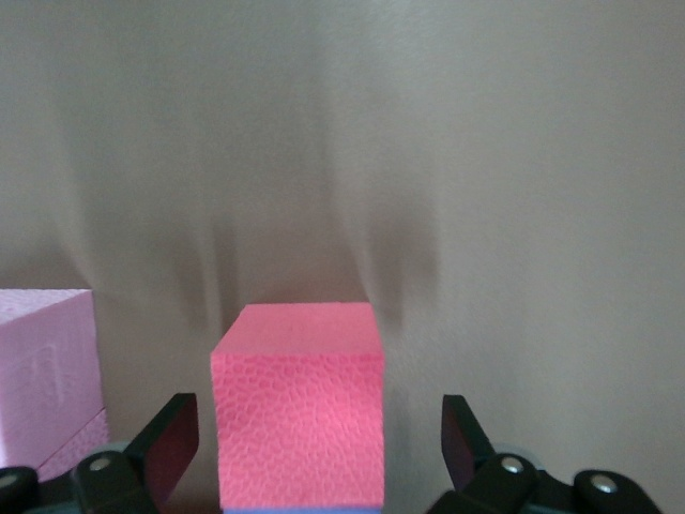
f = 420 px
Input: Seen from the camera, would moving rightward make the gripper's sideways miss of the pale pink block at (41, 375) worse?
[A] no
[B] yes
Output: [B] yes
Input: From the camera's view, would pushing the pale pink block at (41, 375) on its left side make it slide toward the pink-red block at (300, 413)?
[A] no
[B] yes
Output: [B] yes
